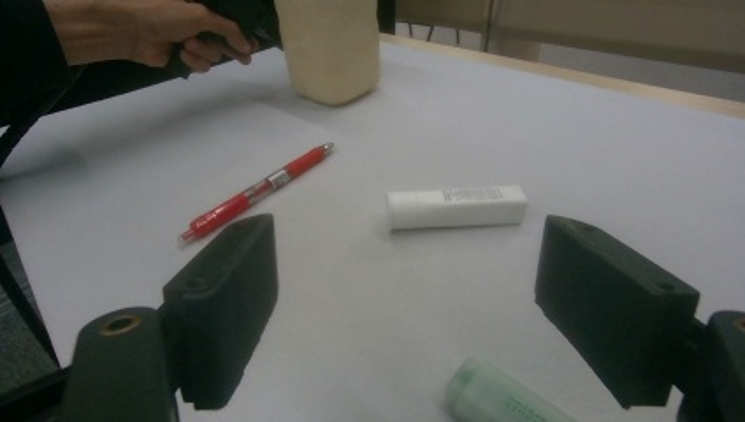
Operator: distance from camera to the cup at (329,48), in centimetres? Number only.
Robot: 37
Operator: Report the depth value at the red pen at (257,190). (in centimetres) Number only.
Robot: 29
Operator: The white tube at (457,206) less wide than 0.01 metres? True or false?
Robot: False.
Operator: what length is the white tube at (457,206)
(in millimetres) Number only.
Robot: 88
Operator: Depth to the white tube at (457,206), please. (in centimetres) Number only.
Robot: 24
